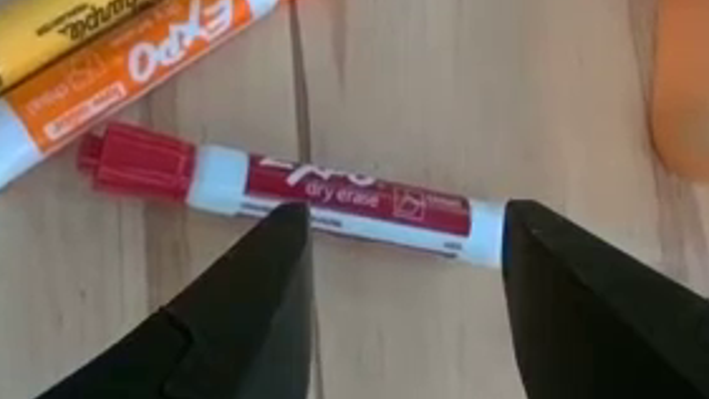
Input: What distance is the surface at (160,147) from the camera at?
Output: 0.203 meters
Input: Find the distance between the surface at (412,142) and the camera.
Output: 0.243 meters
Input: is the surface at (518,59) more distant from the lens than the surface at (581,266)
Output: yes
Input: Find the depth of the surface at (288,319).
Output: 0.085 meters
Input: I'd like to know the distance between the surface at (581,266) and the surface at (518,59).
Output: 0.178 meters
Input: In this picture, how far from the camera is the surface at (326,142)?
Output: 0.234 meters
